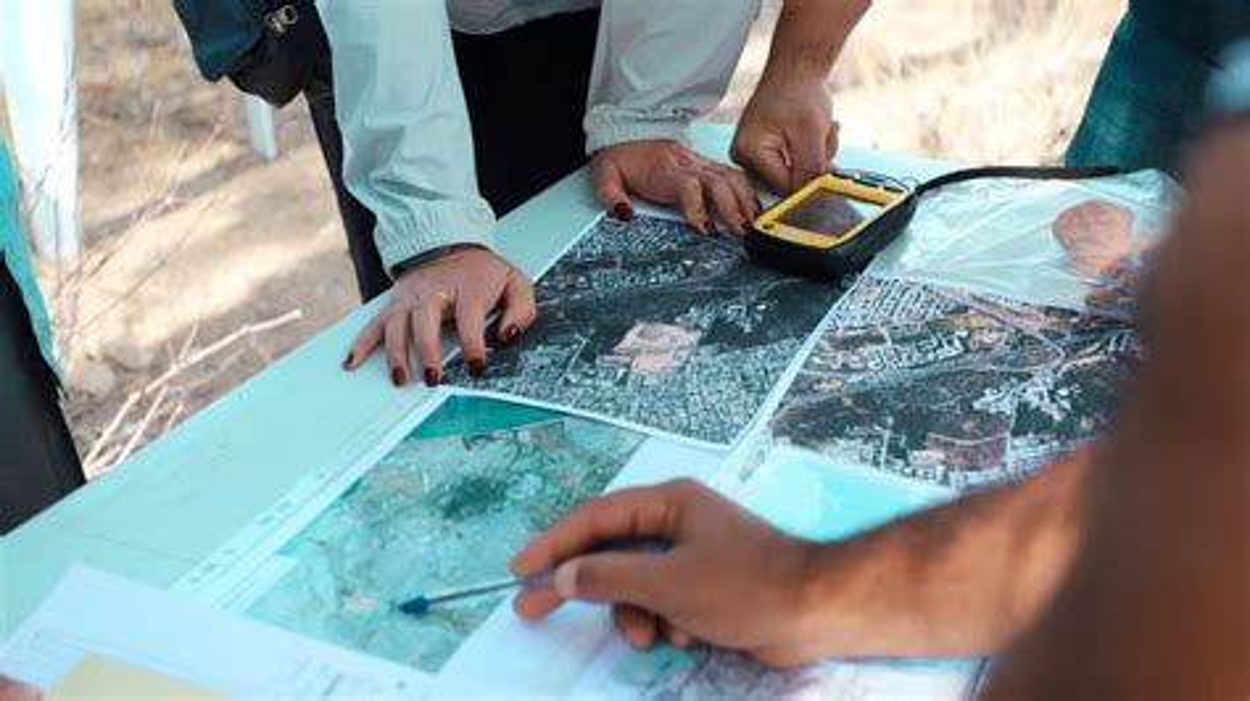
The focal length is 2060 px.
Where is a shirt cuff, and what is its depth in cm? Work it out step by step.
Location: (433, 230)
Endpoints: (375, 241), (494, 217)
Apparent span = sqrt((494 - 375)**2 + (241 - 217)**2) = 121 px
Real span ~ 8.3 cm
Distance from the camera = focal length * real span / apparent span = 2060 * 8.3 / 121 = 141.3 cm
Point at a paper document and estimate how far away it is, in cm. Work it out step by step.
Location: (657, 333)
Endpoints: (449, 367), (824, 317)
Apparent span = sqrt((824 - 449)**2 + (367 - 317)**2) = 378 px
Real span ~ 24.7 cm
Distance from the camera = focal length * real span / apparent span = 2060 * 24.7 / 378 = 134.6 cm
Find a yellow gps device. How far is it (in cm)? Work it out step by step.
Location: (832, 225)
Endpoints: (747, 251), (911, 193)
Apparent span = sqrt((911 - 747)**2 + (251 - 193)**2) = 174 px
Real span ~ 12.0 cm
Distance from the camera = focal length * real span / apparent span = 2060 * 12.0 / 174 = 142.1 cm
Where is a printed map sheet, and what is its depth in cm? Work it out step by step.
Location: (428, 528)
Endpoints: (254, 617), (618, 428)
Apparent span = sqrt((618 - 254)**2 + (617 - 428)**2) = 410 px
Real span ~ 23.2 cm
Distance from the camera = focal length * real span / apparent span = 2060 * 23.2 / 410 = 116.6 cm
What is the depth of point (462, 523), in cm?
116.2
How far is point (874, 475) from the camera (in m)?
1.190
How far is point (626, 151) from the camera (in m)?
1.560
